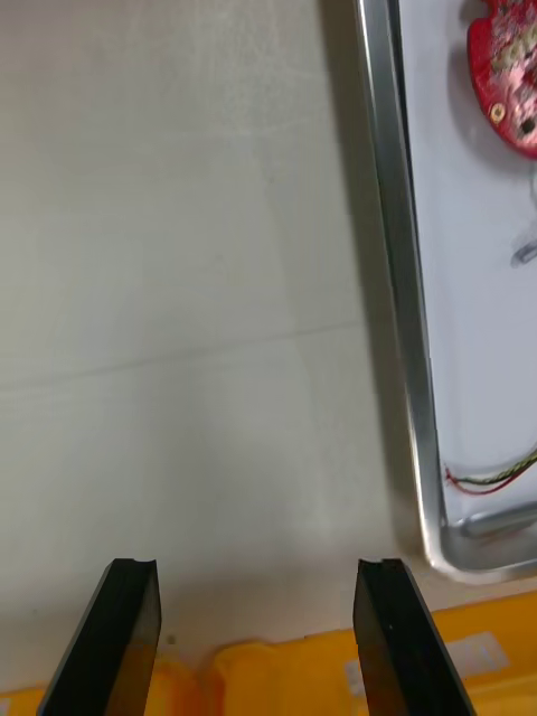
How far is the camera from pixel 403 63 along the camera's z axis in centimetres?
18.2

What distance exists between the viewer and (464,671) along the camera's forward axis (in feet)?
0.826

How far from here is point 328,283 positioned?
212mm

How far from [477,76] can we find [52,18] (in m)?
0.167

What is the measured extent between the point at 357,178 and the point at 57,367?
16.6 centimetres

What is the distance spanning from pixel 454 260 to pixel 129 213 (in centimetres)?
15.4

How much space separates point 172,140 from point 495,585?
325 mm

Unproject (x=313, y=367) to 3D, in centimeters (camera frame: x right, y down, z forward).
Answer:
(2.8, 0.5, 22.6)

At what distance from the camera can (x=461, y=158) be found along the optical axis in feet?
0.649

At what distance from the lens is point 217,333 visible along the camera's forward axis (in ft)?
0.706

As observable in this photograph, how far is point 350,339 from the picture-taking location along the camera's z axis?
223mm

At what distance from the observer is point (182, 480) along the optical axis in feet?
0.792

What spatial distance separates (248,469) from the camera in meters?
0.243

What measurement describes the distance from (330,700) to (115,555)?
0.489 feet

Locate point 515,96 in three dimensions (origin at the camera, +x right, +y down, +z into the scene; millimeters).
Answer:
(103, -105, 175)

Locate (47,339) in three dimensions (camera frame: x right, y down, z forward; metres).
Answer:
(-0.100, -0.009, 0.209)

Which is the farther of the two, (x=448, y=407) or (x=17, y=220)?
(x=448, y=407)

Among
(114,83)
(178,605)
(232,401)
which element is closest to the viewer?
(114,83)

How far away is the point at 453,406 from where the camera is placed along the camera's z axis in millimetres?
240

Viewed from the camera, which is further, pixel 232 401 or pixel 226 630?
pixel 226 630

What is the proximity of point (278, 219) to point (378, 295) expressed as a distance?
6.2 cm

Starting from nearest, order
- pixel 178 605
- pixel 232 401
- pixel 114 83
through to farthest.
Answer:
pixel 114 83
pixel 232 401
pixel 178 605

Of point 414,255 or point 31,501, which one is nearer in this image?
point 414,255
